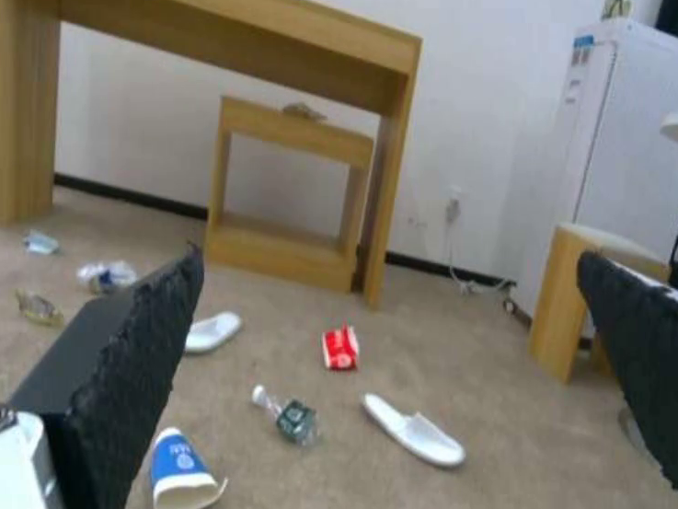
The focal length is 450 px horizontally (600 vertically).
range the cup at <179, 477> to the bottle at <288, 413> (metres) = 0.28
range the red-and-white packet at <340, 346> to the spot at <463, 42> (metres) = 1.48
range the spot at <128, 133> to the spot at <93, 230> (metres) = 0.53
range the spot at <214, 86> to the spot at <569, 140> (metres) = 1.63
